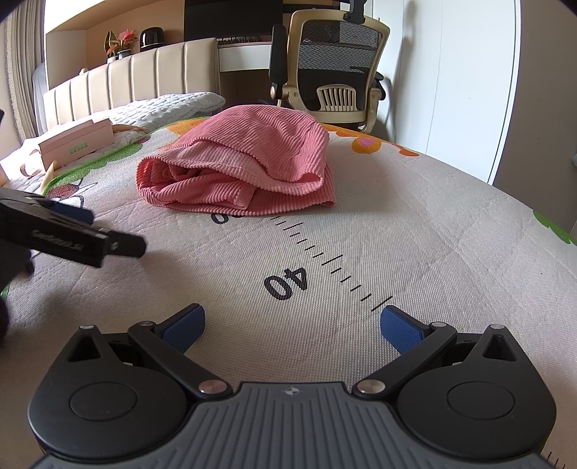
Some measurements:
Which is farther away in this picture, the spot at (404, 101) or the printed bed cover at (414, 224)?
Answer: The spot at (404, 101).
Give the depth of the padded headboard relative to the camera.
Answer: Approx. 118.4 centimetres.
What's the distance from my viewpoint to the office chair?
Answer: Approx. 95.0 centimetres.
